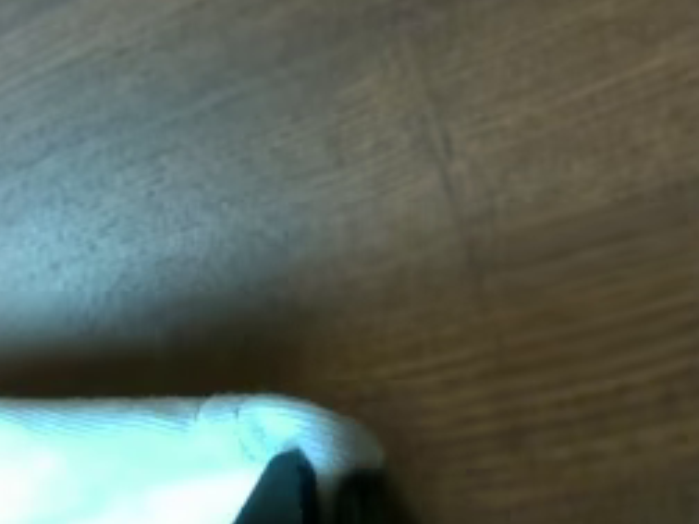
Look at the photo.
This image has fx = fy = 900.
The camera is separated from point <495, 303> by 19.5 cm.
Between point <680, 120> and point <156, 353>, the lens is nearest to point <680, 120>.
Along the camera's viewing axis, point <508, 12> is 18.8 cm out.
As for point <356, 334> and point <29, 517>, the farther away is point <29, 517>.
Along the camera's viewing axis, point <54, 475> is 23.2 cm out.
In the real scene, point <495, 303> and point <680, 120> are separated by 5.3 cm, point to point.
